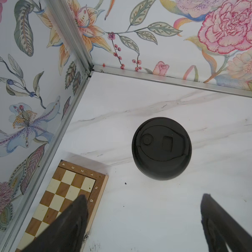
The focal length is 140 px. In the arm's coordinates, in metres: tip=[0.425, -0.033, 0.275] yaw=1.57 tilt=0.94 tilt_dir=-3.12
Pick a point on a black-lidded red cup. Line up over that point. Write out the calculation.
Black-lidded red cup: at (161, 148)
Going straight down, the gripper lands at: (147, 200)
Error right in the image ≈ 0.022 m
Error up in the image ≈ 0.060 m
Image right, in the arm's axes = (cos(yaw), sin(yaw)) = (cos(1.57), sin(1.57)) = (0.001, 1.000)
Image up, in the arm's axes = (-sin(yaw), cos(yaw)) = (-1.000, 0.001)
Move = error right × image right + error up × image up = 0.022 × (0.001, 1.000) + 0.060 × (-1.000, 0.001) = (-0.060, 0.022) m
New position = tip + move = (0.425, -0.033) + (-0.060, 0.022) = (0.365, -0.011) m
Length of the move = √((-0.060)² + 0.022²) = 0.064 m
Lined up already (within 0.02 m)? 0.064 ≥ 0.02, so no
